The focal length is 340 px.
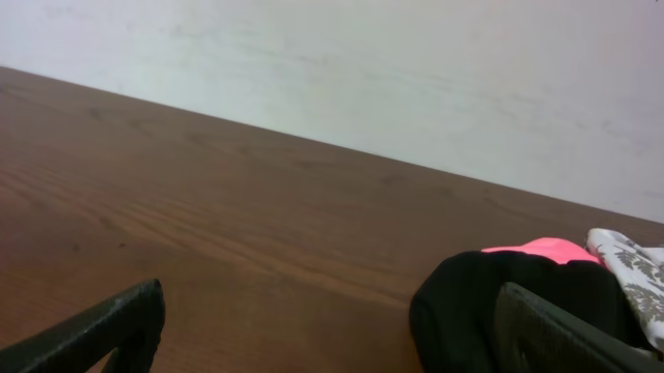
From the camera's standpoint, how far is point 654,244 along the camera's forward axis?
51.0cm

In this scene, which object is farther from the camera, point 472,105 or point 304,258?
point 472,105

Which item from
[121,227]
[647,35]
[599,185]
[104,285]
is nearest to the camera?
[104,285]

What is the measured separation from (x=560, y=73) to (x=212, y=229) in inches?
21.54

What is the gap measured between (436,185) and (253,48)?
39.3 cm

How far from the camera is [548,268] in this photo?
0.30 meters

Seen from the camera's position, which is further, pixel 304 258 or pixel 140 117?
pixel 140 117

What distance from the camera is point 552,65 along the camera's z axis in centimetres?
50.6

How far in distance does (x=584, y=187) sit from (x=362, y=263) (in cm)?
46.5

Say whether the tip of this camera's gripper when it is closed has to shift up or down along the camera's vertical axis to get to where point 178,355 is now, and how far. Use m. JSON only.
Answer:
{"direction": "down", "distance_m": 0.091}

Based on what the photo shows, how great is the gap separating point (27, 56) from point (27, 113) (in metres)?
0.25

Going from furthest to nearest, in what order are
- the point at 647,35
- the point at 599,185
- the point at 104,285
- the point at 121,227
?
the point at 599,185
the point at 647,35
the point at 121,227
the point at 104,285

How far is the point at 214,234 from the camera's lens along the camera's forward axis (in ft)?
1.20

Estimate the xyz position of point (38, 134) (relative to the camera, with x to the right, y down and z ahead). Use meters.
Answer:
(-0.425, -0.074, 0.488)

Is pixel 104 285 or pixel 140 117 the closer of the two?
pixel 104 285

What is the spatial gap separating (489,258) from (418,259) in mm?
85

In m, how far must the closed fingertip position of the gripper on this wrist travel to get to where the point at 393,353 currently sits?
0.22

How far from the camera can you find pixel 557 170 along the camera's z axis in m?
0.57

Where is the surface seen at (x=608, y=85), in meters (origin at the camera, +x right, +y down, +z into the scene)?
(0.421, -0.150, 0.502)

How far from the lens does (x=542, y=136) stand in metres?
0.55

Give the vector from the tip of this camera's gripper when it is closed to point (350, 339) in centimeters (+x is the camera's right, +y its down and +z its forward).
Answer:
(1.8, 9.5, 18.7)

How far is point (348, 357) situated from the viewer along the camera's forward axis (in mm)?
267

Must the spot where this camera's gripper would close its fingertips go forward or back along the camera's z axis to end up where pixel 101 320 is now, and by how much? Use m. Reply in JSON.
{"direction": "back", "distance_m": 0.024}

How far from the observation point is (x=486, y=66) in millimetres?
525

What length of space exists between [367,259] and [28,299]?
11.88 inches

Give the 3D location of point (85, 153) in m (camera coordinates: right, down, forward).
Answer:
(-0.339, -0.043, 0.465)

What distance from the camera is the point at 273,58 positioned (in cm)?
58.6
